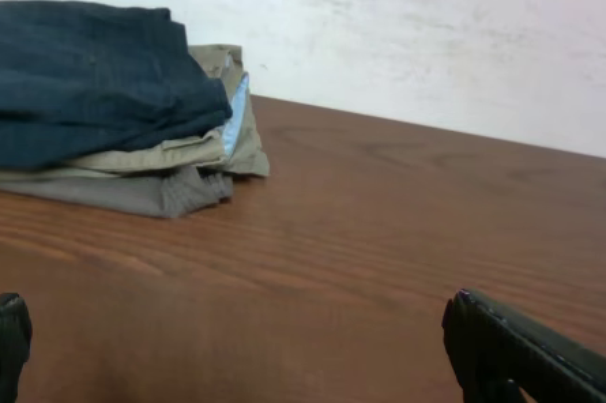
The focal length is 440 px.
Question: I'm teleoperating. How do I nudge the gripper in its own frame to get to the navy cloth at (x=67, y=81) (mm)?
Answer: In the gripper's frame, the offset from the fingertips to the navy cloth at (x=67, y=81) is 148 millimeters to the left, 35 millimeters down and 300 millimeters forward.

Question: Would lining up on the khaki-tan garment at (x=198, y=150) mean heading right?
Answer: no

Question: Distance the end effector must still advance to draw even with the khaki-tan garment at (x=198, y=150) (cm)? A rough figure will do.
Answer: 26 centimeters along the approach axis.

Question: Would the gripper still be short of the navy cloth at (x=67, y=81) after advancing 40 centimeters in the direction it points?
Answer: no

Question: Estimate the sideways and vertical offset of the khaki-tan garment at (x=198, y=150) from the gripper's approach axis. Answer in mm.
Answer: Move the gripper 34 millimeters to the left and 84 millimeters down.

